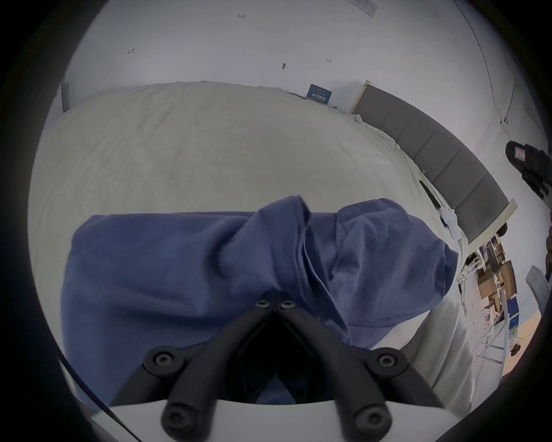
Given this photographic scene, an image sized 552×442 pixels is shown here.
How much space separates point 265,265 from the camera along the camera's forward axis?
12.0 centimetres

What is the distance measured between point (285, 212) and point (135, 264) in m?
0.135

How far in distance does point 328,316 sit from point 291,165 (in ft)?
0.720

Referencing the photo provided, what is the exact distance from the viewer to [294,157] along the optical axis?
0.270 meters

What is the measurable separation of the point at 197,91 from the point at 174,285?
638mm

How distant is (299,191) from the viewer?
0.221 meters

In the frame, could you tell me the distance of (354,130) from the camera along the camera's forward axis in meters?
0.561

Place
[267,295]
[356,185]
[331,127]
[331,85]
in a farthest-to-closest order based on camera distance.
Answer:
[331,85], [331,127], [356,185], [267,295]

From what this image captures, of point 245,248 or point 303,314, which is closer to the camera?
point 303,314

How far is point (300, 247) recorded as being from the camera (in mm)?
129

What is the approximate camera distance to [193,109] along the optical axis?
29.2 centimetres

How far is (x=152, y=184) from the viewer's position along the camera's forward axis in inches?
5.92

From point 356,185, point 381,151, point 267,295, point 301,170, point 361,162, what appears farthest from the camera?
point 381,151

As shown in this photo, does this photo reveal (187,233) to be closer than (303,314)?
No

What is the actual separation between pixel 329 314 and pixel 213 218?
13.0 centimetres

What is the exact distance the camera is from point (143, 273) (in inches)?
3.85

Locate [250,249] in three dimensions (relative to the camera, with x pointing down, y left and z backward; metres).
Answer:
(0.022, 0.020, -0.122)

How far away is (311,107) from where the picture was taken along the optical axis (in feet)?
2.052

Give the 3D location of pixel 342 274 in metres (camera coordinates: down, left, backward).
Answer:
(0.048, -0.061, -0.137)

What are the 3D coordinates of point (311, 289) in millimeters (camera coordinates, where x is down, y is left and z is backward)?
(55, -29, -124)

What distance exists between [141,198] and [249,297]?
0.152 m

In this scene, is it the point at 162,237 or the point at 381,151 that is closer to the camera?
the point at 162,237
